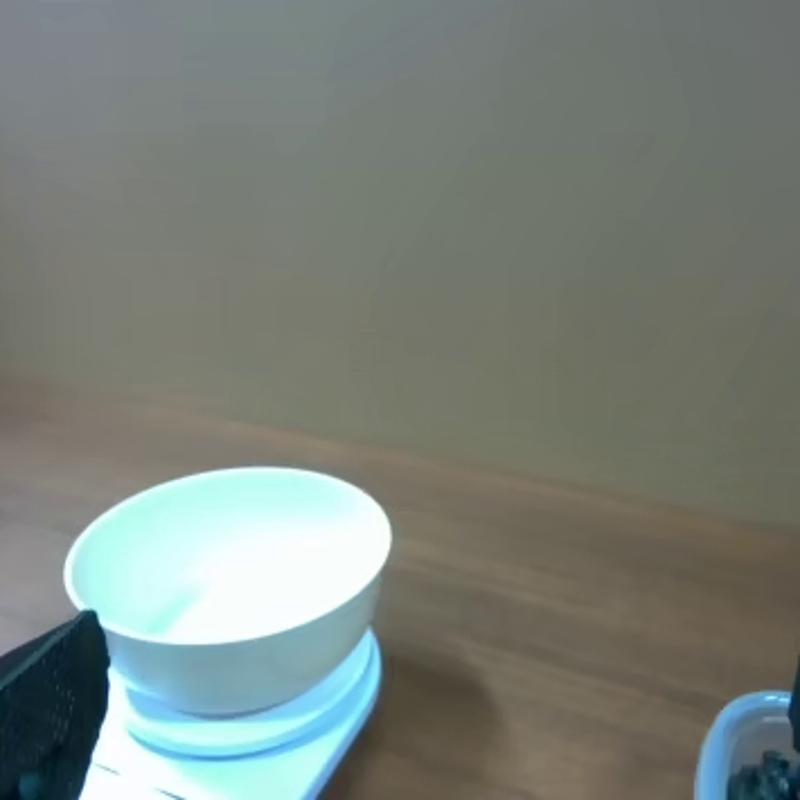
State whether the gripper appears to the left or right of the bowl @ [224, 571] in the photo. Right.
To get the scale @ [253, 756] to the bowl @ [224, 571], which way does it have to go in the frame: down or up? Up.
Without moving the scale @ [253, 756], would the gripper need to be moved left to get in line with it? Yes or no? Yes.
